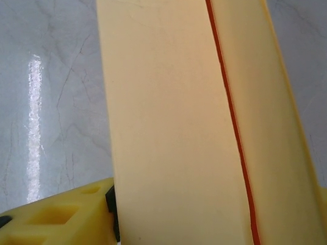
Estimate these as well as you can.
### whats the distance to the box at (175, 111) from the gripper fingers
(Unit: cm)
3.6 centimeters

